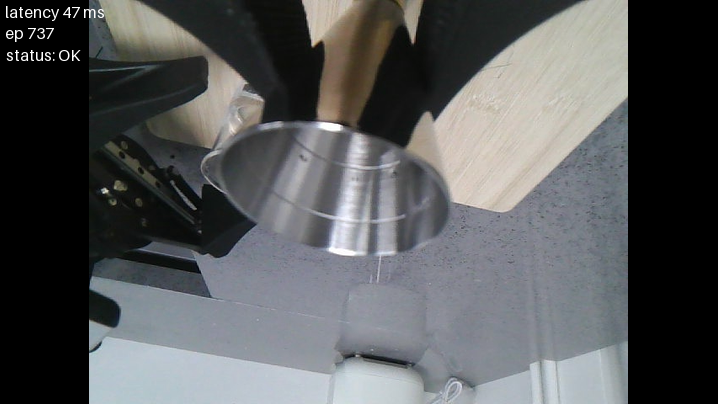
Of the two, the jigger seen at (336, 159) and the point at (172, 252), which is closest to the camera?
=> The jigger seen at (336, 159)
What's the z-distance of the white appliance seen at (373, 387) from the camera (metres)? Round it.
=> 0.87 metres
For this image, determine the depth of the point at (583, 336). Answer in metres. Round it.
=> 0.61 metres
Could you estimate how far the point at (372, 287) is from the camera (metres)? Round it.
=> 0.57 metres
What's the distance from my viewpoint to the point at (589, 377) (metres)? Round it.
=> 0.67 metres
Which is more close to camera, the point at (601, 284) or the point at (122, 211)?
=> The point at (122, 211)
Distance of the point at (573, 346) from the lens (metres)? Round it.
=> 0.66 metres
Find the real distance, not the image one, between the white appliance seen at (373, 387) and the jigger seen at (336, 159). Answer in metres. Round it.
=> 0.85 metres
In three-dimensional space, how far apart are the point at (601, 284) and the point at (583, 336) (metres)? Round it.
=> 0.20 metres
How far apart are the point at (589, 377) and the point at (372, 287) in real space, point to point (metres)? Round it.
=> 0.40 metres
